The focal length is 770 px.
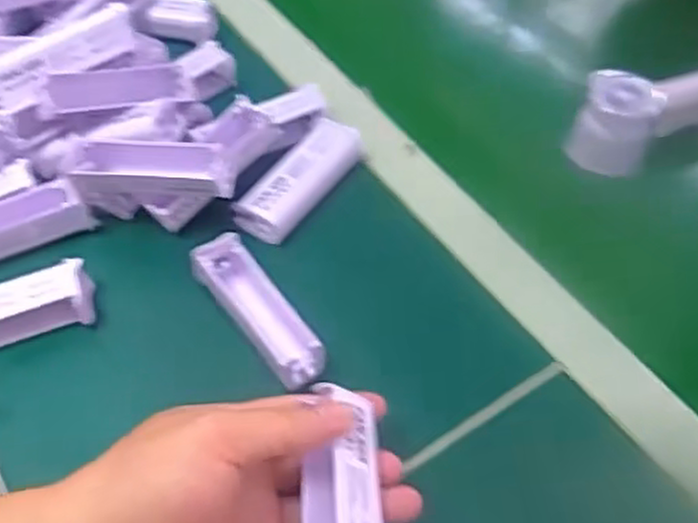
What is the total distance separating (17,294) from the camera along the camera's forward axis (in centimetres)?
45.4

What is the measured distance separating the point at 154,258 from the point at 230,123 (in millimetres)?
103

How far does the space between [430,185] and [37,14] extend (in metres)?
0.334

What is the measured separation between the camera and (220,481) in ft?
1.019

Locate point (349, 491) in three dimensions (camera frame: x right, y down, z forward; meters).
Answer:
(0.000, 0.100, 0.333)

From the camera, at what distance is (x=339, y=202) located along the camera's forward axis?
0.531m

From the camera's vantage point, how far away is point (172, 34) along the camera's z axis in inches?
25.08

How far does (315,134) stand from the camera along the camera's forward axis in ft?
1.773

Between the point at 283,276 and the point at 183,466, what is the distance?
22.1 centimetres

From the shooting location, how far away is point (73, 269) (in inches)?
18.18

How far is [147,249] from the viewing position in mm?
513

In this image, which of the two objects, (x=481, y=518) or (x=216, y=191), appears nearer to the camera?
(x=481, y=518)

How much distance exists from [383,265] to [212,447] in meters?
0.230

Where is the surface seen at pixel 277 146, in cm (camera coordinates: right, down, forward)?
(-5.1, -8.3, 55.4)

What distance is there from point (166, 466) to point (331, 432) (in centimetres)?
7.2

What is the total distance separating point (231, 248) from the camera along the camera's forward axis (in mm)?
470

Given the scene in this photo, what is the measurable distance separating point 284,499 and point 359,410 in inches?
2.15

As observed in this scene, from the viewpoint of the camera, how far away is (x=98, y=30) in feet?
1.715

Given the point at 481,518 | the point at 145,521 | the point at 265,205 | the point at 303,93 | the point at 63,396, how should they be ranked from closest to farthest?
the point at 145,521 < the point at 481,518 < the point at 63,396 < the point at 265,205 < the point at 303,93

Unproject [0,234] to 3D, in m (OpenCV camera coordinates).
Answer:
(-0.216, -0.017, 0.484)

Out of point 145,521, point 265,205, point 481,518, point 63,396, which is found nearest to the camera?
point 145,521

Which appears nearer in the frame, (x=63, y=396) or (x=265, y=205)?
(x=63, y=396)

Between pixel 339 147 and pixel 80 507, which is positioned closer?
pixel 80 507
